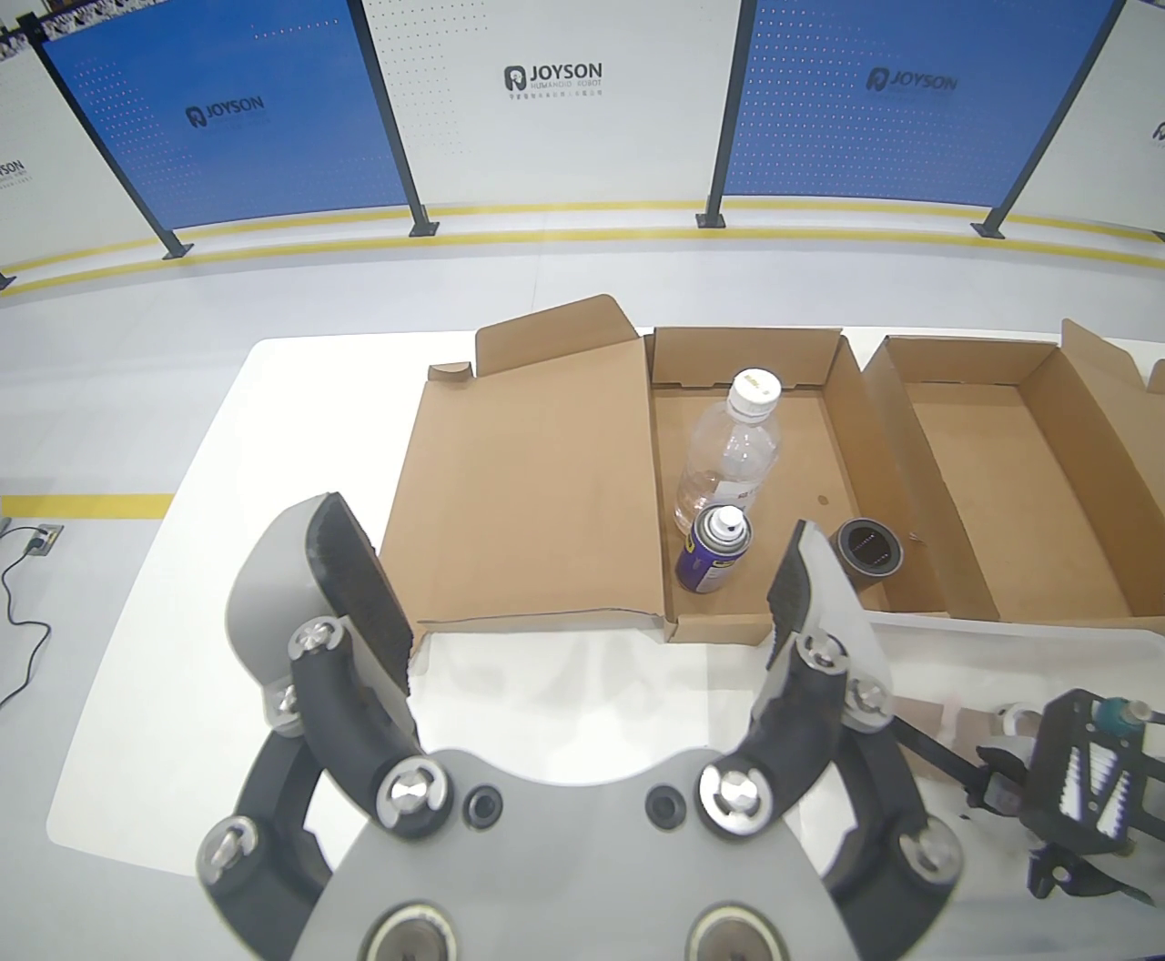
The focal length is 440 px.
How far into the scene is the black cylinder, counting from the camera?
a: 118.4 cm
b: 34.9 cm
c: 64.3 cm
d: 217.9 cm

b

From this photo, how wide is the blue spray can?
a: 1.3 cm
b: 0.7 cm
c: 4.0 cm
d: 2.2 cm

c

Depth reading at the blue spray can?
a: 114.5 cm
b: 60.1 cm
c: 31.6 cm

c

